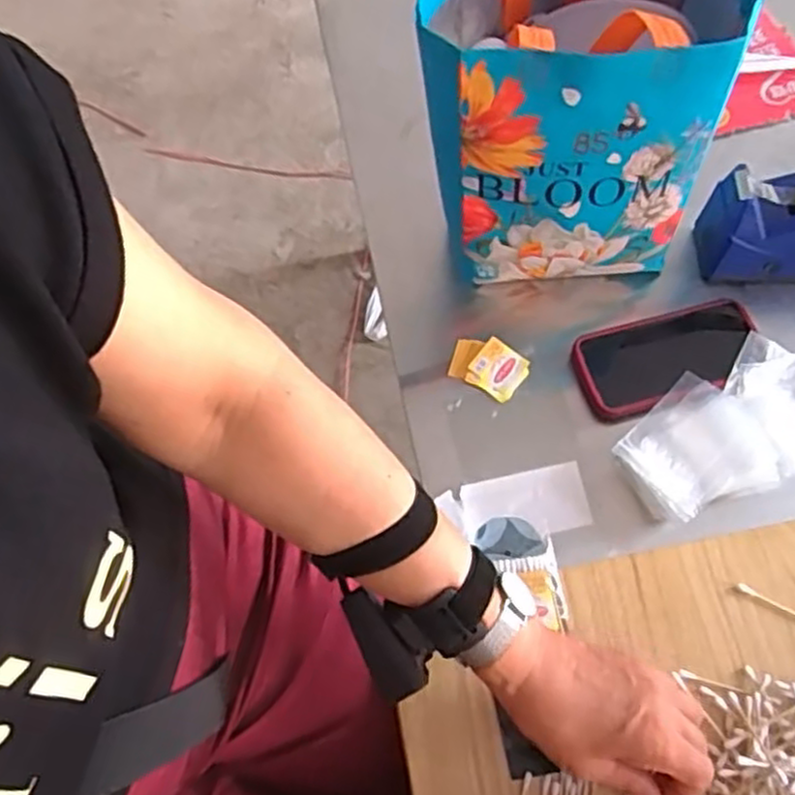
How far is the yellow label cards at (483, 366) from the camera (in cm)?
67.8
